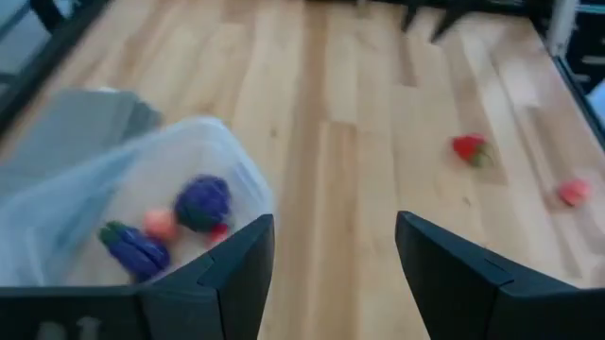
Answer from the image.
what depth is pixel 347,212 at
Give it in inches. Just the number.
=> 12.6
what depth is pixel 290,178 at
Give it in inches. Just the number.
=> 13.3
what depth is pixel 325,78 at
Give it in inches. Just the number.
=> 16.9
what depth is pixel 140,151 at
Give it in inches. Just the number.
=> 9.9
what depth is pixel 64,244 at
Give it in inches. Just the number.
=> 10.6
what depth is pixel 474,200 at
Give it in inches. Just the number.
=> 13.3
